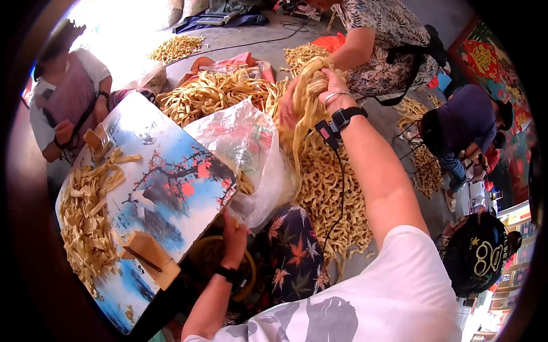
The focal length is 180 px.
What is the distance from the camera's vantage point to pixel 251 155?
0.588m

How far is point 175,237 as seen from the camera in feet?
1.064

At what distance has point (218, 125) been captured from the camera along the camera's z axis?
0.553 m

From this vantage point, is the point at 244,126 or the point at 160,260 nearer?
the point at 160,260

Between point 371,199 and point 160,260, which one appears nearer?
point 371,199

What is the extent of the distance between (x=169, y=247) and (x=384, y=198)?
1.378 feet

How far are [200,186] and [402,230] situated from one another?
0.379 metres

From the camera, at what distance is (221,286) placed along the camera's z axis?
1.113ft

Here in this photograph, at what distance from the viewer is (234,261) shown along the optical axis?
38.5 centimetres

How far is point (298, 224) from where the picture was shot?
478 mm

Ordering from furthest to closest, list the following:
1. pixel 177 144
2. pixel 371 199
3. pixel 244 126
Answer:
pixel 244 126, pixel 177 144, pixel 371 199

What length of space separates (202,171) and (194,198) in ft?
0.214

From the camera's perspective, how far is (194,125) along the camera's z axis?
1.823 feet

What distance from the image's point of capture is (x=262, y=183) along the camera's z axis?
492 millimetres

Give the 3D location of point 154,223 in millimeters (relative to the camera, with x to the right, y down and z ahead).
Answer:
(-267, 83, 324)

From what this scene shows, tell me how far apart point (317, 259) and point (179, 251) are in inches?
13.77

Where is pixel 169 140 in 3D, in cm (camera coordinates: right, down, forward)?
(-26.5, -11.7, 38.3)

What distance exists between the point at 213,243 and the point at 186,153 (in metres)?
0.398

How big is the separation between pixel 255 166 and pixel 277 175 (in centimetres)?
9.7

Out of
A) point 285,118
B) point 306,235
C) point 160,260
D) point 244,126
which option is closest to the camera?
point 160,260

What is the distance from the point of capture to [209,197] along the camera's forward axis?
1.185 feet

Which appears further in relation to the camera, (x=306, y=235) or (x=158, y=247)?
(x=306, y=235)

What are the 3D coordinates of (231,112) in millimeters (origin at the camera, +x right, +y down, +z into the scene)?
(-152, -266, 579)
